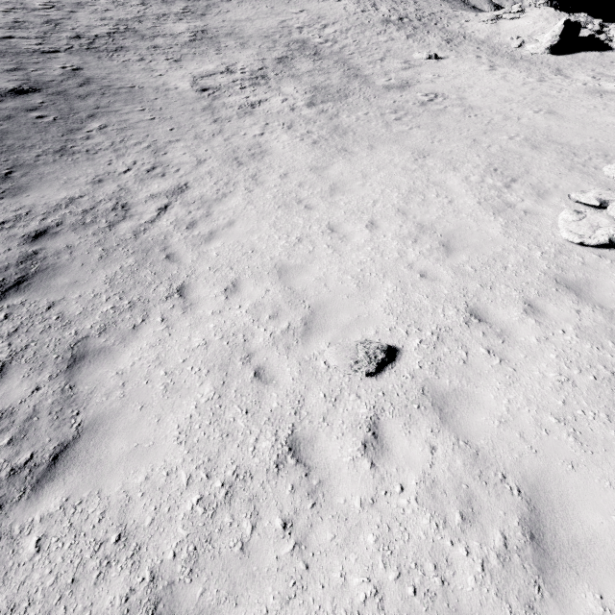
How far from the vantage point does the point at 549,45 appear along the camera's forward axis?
25391 mm

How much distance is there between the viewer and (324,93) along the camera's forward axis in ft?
60.5

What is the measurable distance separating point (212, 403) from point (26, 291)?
4692mm

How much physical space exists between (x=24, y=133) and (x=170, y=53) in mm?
15017

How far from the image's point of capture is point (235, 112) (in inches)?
598

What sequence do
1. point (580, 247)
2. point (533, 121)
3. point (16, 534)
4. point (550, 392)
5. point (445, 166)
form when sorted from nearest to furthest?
point (16, 534) → point (550, 392) → point (580, 247) → point (445, 166) → point (533, 121)

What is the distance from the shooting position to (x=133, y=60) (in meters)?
18.5

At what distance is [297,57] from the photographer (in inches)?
988

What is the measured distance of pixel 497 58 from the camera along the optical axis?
85.0 ft

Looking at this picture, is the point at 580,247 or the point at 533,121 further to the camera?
the point at 533,121

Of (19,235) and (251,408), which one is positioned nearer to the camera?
(251,408)

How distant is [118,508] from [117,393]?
1.71m

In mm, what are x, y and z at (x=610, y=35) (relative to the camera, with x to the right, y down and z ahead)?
(26220, -23560, 26594)

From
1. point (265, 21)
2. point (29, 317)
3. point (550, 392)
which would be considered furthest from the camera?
point (265, 21)

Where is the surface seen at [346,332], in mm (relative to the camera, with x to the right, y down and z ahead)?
(722, 473, 5707)

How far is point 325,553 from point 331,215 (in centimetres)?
760

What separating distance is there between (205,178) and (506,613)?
11775mm

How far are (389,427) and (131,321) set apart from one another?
503 centimetres

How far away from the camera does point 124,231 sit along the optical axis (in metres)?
7.97

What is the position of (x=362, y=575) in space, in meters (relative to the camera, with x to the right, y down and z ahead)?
(0.59, 2.86, 3.29)

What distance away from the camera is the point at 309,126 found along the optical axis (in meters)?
14.3

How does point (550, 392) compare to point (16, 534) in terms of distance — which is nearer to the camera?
point (16, 534)

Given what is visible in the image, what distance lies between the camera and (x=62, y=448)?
13.8ft
